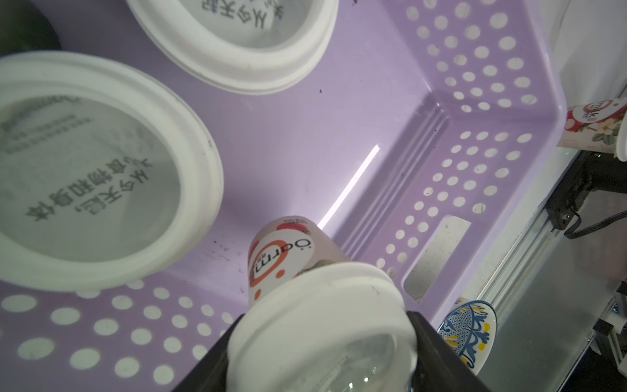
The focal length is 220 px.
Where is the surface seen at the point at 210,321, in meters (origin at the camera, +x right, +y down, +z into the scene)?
(-0.072, 0.075, 0.141)

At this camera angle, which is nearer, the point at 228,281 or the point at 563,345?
the point at 228,281

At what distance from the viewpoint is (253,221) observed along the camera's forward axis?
0.536ft

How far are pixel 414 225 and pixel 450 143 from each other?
81 mm

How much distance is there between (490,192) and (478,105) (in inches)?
2.81

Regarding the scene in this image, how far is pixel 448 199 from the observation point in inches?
7.19

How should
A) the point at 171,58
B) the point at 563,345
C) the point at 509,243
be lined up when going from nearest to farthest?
the point at 171,58
the point at 509,243
the point at 563,345

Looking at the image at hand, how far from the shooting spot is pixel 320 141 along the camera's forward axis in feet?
0.556

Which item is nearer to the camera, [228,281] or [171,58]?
[171,58]

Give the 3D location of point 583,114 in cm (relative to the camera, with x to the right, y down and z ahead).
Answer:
(31.6, -9.5, 26.6)

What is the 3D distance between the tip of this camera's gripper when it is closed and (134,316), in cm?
9.5

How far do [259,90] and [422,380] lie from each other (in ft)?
0.368

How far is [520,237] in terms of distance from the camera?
328mm

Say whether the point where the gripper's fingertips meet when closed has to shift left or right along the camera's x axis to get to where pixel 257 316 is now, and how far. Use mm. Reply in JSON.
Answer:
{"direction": "left", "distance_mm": 20}

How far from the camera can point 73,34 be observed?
0.336ft

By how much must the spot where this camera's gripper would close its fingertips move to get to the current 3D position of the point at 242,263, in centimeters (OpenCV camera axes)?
(-6.1, -0.3, 7.2)

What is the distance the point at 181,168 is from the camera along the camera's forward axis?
2.82 inches

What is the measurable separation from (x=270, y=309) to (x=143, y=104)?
67 millimetres

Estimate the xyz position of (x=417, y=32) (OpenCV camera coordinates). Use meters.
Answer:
(0.070, -0.114, 0.163)

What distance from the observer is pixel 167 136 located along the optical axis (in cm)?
6.8

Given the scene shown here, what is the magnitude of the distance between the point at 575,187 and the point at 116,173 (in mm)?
525

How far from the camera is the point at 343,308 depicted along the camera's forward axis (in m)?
0.064

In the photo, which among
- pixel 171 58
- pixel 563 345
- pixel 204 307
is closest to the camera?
pixel 171 58

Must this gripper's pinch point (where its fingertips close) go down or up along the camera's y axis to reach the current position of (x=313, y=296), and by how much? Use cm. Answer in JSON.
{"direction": "up", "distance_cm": 2.3}

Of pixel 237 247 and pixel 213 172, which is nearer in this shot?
pixel 213 172

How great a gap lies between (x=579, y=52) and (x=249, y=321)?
0.459m

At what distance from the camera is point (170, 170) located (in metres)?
0.073
